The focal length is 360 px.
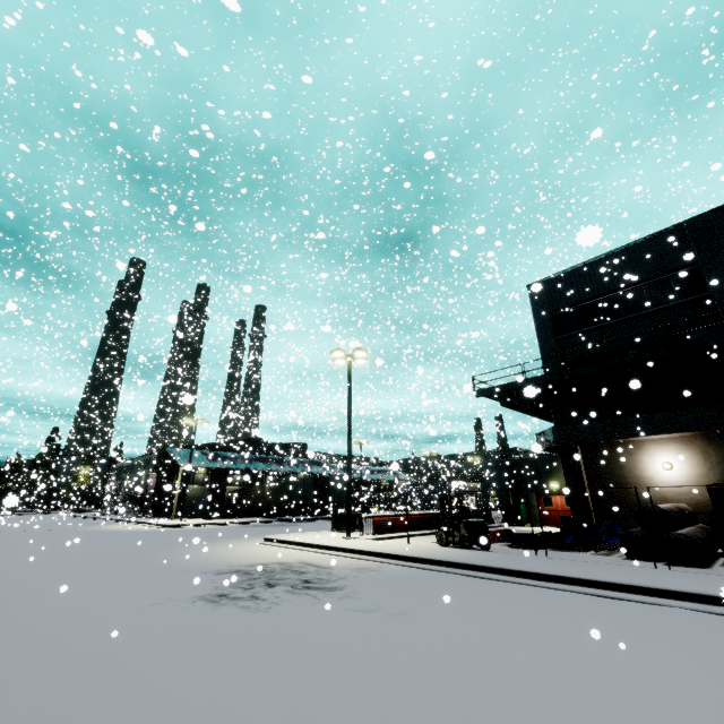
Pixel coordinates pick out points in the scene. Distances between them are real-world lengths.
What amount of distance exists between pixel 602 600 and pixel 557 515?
2178cm

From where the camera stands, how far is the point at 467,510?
51.2 feet

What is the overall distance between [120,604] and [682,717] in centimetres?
953

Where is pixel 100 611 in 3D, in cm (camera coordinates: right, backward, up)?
(-529, -732, -504)

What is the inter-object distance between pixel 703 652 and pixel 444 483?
251ft

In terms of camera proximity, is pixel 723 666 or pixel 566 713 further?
pixel 723 666

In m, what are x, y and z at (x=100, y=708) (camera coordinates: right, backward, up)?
(-2.79, -3.86, -3.69)

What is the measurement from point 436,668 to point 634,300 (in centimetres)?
2133

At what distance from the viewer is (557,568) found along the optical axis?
33.0 feet

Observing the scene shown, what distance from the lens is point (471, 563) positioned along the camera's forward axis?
1081 centimetres

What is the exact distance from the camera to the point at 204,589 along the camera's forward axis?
9.03 m

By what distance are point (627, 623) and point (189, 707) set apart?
7041 mm

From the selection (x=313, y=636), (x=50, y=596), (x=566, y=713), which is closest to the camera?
(x=566, y=713)

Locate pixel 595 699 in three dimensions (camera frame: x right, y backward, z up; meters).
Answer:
(2.56, -3.96, -3.69)

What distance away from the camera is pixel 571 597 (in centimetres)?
807

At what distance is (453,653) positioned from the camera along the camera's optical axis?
518 cm

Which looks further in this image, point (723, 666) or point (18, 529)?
point (18, 529)

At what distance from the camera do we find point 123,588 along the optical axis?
30.2 feet

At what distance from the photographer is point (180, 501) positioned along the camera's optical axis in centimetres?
4362

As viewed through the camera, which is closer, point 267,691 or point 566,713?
point 566,713

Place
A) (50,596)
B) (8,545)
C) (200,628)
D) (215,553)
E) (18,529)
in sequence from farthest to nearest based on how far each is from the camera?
(18,529) → (8,545) → (215,553) → (50,596) → (200,628)

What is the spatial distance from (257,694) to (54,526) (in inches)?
1616

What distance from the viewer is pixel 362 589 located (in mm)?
8906
